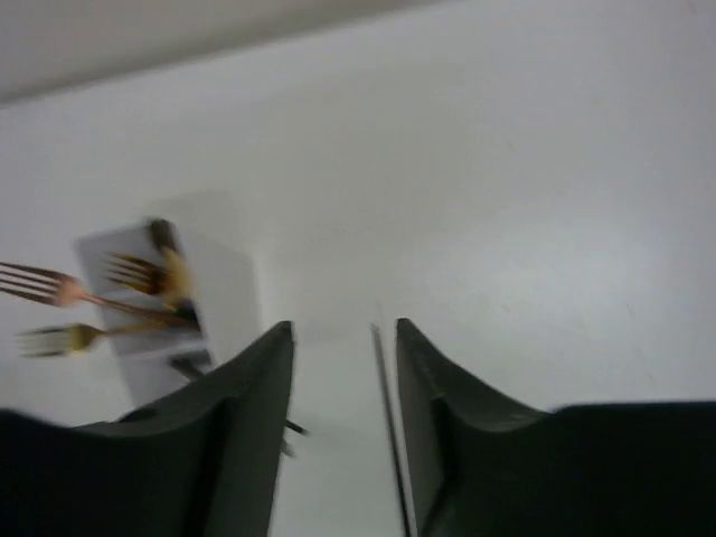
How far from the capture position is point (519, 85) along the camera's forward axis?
0.435 meters

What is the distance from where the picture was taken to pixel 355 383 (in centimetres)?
42.0

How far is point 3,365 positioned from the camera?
1.751 feet

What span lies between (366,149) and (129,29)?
0.295 meters

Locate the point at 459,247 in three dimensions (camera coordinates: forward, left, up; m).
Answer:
(0.419, -0.094, 0.023)

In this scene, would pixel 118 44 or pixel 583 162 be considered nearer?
pixel 583 162

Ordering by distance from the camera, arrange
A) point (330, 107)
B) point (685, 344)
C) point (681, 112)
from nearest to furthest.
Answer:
point (685, 344), point (681, 112), point (330, 107)

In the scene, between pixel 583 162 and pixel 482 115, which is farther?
pixel 482 115

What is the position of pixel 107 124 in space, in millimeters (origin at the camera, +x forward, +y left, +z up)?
(563, 324, 189)

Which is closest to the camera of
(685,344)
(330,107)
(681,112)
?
(685,344)

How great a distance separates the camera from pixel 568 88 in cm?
42.2

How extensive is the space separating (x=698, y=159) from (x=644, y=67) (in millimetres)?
101

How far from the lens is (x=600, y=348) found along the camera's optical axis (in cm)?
37.2

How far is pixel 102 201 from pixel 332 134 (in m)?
0.303

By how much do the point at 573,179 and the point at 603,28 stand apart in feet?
0.520

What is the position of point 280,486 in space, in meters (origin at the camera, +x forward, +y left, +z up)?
(0.419, 0.076, -0.204)

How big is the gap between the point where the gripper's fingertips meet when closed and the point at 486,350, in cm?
27.8

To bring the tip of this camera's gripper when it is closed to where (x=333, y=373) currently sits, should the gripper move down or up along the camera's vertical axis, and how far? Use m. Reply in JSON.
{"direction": "down", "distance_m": 0.079}

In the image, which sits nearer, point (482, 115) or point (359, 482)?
point (359, 482)

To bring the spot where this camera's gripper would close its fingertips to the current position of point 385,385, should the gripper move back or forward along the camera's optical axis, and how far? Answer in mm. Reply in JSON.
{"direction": "forward", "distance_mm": 263}

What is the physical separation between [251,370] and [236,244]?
403mm

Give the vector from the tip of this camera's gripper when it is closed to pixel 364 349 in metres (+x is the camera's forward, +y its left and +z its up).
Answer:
(0.275, -0.009, -0.055)

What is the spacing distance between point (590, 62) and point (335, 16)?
10.61 inches

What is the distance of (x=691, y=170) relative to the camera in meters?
0.381

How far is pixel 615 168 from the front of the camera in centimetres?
39.7

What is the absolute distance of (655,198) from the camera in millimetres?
384

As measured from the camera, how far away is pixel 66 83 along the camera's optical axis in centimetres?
56.2
